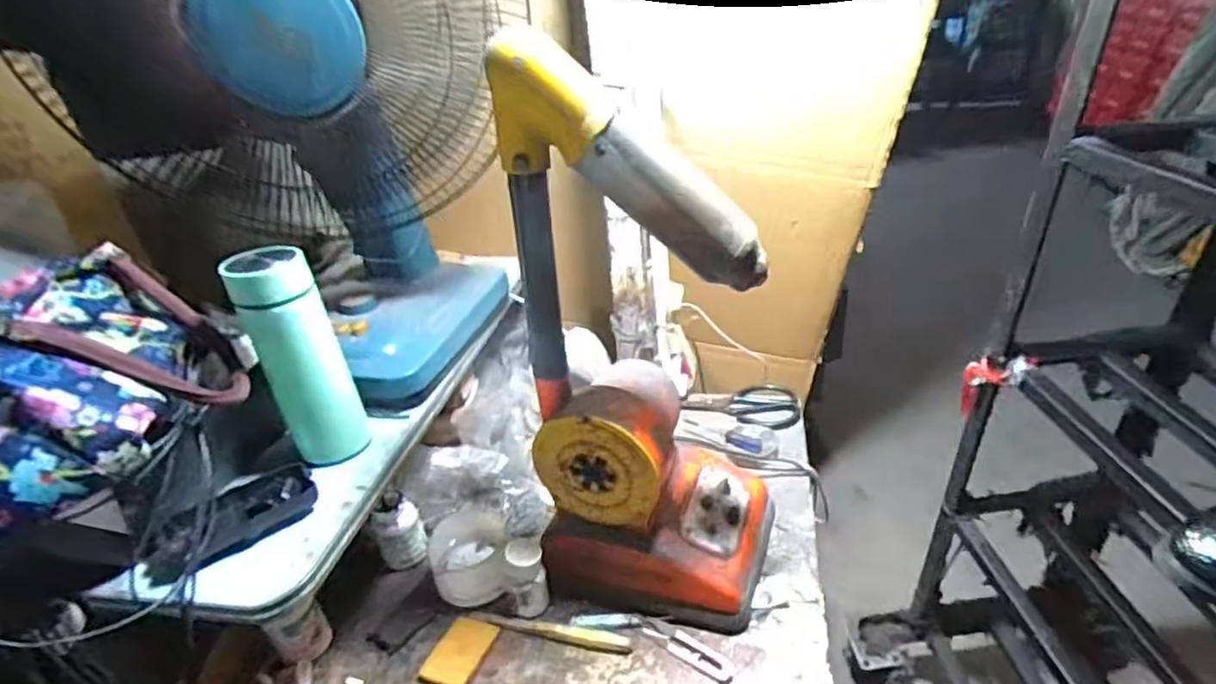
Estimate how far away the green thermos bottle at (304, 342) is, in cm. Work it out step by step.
Opposite edges: (256, 248), (342, 463)
Actual size parallel to the image plane ≈ 20.6 cm
Apparent size = √((342 - 256)² + (463 - 248)²) = 232 px
Focal length ≈ 630 px
Depth = focal length × actual size / apparent size = 630 × 20.6 / 232 = 55.9 cm
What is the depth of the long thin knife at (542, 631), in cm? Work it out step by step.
Opposite edges: (470, 617), (632, 646)
Actual size parallel to the image plane ≈ 17.0 cm
Apparent size = √((632 - 470)² + (646 - 617)²) = 165 px
Depth = focal length × actual size / apparent size = 630 × 17.0 / 165 = 64.9 cm
